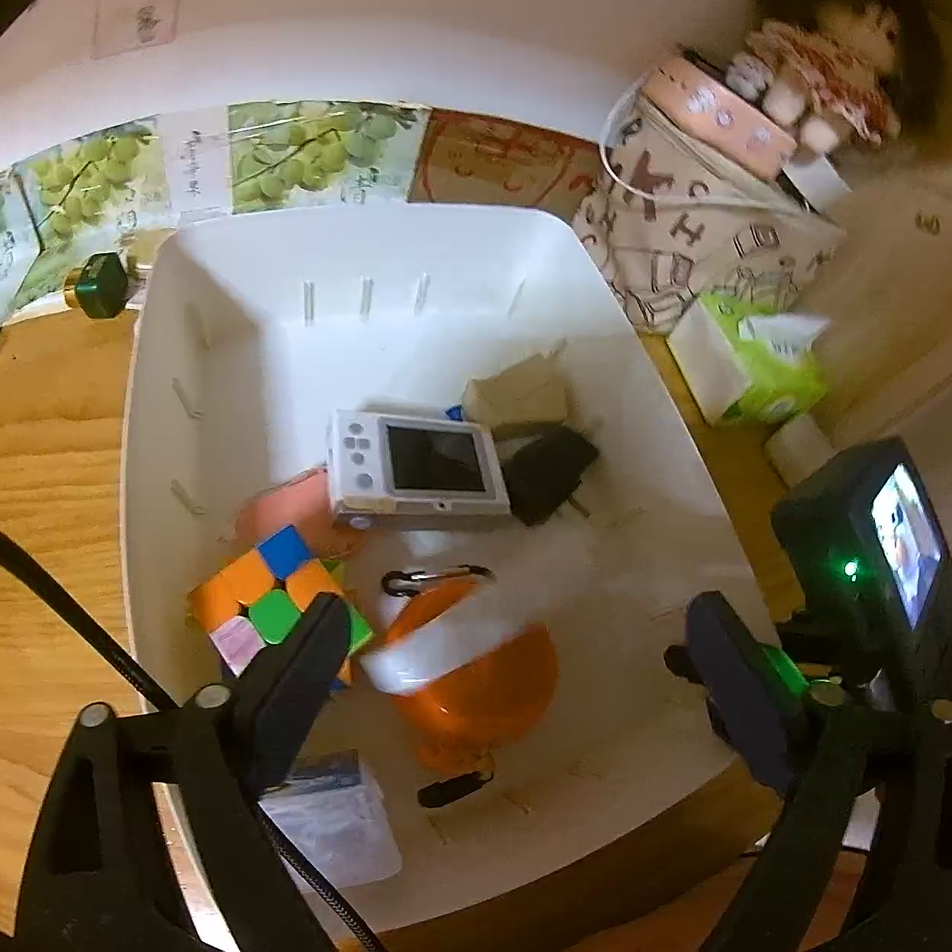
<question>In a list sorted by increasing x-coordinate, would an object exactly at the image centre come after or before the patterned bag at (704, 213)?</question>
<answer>before</answer>
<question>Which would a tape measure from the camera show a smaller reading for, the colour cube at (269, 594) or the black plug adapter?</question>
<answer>the colour cube</answer>
